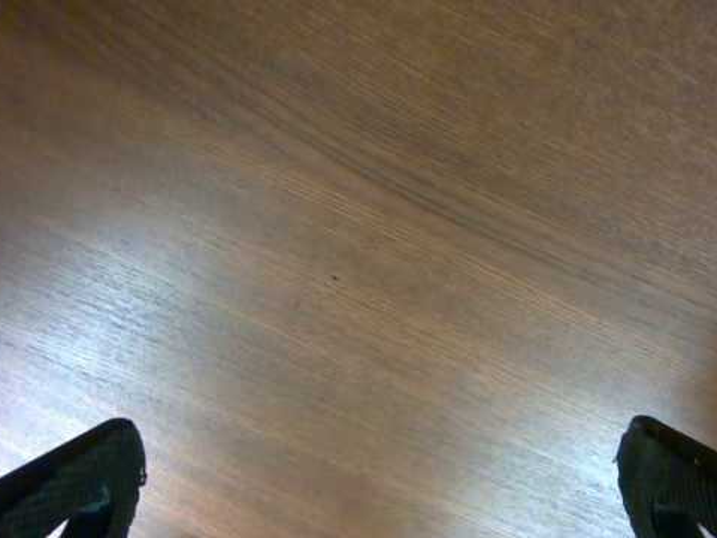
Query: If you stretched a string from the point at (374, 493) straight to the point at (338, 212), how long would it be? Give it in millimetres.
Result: 194 mm.
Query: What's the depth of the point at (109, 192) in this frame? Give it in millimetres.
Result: 289 mm.
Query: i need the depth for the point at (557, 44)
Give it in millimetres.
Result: 218 mm.
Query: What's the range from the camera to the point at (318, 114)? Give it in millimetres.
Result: 250 mm.
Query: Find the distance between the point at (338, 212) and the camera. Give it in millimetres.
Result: 266 mm.
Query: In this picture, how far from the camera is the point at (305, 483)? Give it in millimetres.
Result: 336 mm.
